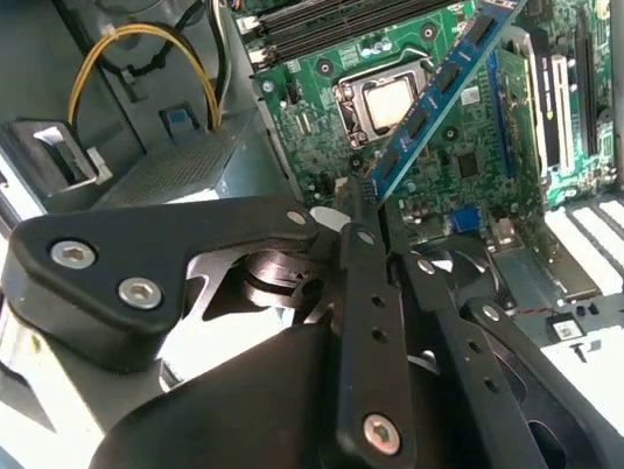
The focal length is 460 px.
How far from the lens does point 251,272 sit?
11.3 centimetres

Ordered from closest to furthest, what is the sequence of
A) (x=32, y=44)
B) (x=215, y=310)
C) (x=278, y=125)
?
(x=215, y=310) < (x=32, y=44) < (x=278, y=125)

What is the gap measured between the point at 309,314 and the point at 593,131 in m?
0.317

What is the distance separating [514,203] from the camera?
1.225ft

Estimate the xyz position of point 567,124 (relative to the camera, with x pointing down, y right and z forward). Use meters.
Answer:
(-0.080, 0.186, 0.326)

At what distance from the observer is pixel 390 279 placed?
122 millimetres

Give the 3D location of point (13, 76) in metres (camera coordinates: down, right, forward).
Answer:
(-0.083, -0.157, 0.248)

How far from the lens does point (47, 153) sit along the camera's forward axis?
21.9 centimetres

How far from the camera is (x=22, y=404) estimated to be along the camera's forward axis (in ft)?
0.283

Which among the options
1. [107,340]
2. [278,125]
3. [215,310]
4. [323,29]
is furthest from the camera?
[278,125]

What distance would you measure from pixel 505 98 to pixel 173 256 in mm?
285

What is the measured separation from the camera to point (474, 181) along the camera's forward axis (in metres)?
0.366

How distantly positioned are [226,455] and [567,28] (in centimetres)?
35.0

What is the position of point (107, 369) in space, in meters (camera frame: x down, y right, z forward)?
(0.021, -0.032, 0.074)

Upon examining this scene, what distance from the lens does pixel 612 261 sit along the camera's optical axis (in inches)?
11.82

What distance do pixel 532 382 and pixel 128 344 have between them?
0.279 ft

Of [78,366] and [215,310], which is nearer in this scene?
[78,366]

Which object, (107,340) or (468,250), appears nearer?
(107,340)

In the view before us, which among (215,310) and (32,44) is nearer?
(215,310)

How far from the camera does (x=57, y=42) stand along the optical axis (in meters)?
0.301

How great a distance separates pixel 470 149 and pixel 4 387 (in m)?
0.335

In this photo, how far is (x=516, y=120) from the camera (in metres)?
0.297

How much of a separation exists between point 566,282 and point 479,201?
0.333ft
